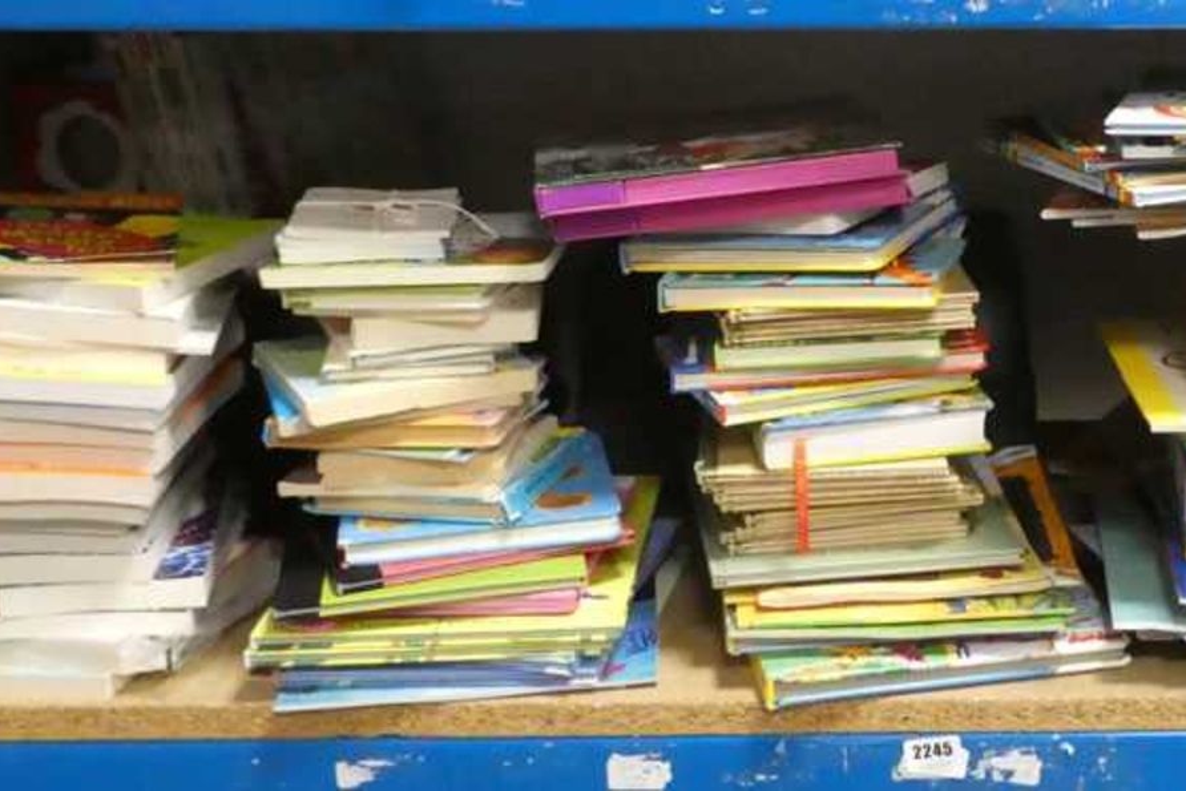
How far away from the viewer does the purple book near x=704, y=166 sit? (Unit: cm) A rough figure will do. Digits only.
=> 200
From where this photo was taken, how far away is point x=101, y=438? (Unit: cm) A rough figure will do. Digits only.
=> 200
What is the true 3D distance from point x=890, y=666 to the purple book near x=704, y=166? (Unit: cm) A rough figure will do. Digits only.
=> 36
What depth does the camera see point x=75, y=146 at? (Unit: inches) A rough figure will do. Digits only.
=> 97
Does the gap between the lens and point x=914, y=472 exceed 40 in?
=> yes
